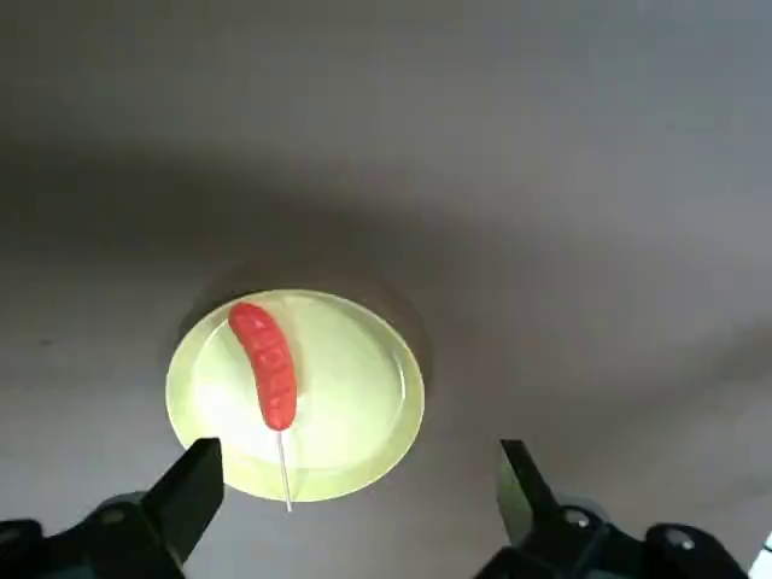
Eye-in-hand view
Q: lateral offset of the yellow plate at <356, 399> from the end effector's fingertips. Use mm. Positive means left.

+20

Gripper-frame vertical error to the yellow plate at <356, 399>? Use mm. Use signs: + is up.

-57

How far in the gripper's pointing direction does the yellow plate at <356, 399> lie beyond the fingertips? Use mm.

205

